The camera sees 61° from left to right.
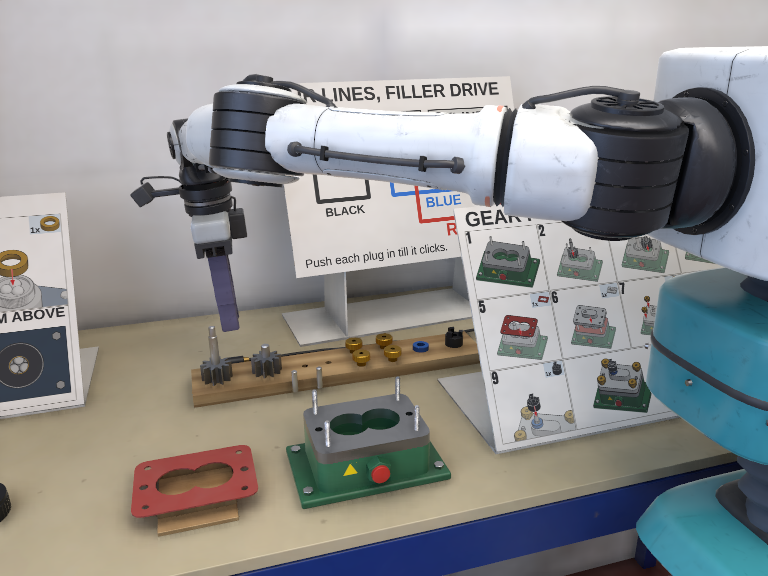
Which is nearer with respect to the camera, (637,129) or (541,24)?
(637,129)

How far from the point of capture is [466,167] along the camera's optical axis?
1.647ft

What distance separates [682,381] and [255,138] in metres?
0.45

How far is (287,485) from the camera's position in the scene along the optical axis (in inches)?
28.69

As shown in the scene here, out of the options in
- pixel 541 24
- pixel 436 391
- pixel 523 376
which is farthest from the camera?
pixel 541 24

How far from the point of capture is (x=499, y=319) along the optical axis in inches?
31.73

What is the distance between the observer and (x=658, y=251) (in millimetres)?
882

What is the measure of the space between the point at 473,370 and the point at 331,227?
0.31 m

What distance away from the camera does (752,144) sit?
475 millimetres

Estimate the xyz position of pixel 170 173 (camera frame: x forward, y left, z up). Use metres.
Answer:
(1.094, 0.357, 0.192)

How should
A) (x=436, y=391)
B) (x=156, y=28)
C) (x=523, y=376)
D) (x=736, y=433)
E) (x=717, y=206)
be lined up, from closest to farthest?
1. (x=717, y=206)
2. (x=736, y=433)
3. (x=523, y=376)
4. (x=436, y=391)
5. (x=156, y=28)

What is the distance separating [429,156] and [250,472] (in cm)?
41.3

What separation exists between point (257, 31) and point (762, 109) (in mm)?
813

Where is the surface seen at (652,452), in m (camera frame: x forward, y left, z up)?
(0.780, -0.320, -0.196)

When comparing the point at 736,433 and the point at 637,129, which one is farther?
the point at 736,433

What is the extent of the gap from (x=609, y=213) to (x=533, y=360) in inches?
14.08

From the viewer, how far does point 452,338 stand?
100.3cm

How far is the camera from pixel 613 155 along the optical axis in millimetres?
463

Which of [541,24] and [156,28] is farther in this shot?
[541,24]

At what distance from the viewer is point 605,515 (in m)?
0.75

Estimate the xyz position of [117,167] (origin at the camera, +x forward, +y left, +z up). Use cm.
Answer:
(106.7, 43.5, 19.7)

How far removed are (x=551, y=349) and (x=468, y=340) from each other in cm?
22.9

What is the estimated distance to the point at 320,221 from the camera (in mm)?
1025
